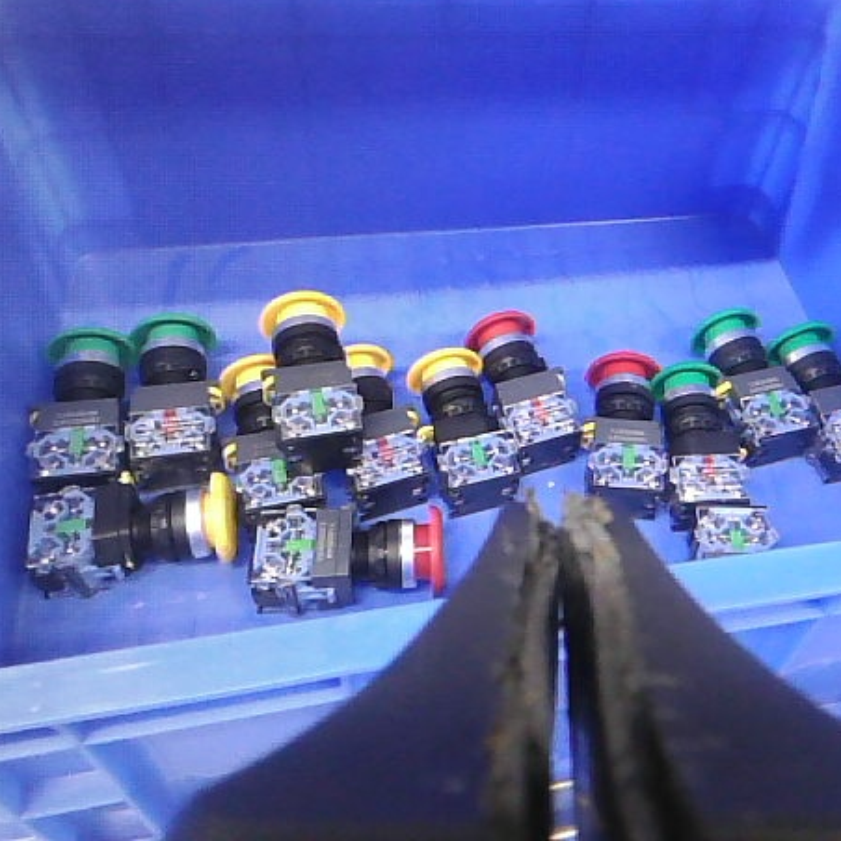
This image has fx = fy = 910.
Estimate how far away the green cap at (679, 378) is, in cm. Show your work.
Real size ≈ 3.4 cm
Opposite edges: (651, 386), (718, 369)
Apparent size = √((718 - 651)² + (386 - 369)²) = 69 px
Distance = focal length · real size / apparent size = 910 · 3.4 / 69 = 44.8 cm
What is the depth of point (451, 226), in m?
0.535
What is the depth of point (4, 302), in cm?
39.3
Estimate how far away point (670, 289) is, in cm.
53.1
